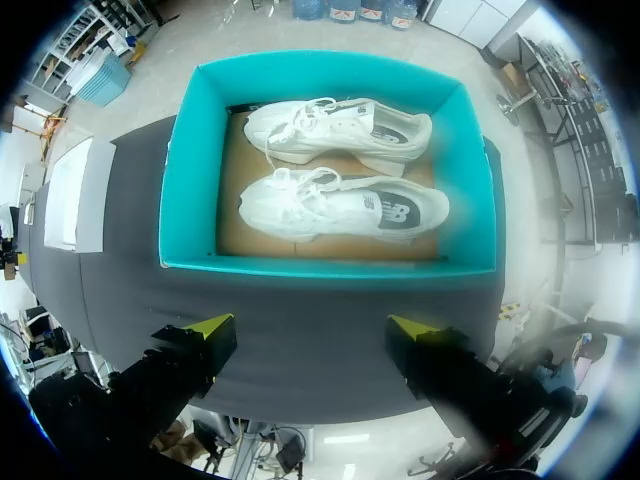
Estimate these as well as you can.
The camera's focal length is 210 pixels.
**Report the depth value at the point at <424, 202>.**
26.6cm

**What's the depth of the point at <318, 88> in this frame?**
27.0cm

**Distance of the point at <414, 116> from the lens?**
23.7cm

**What is the distance between the camera and the point at <475, 199>?**
22.6cm

**Give me the depth of the point at <329, 134>.**
25.6cm

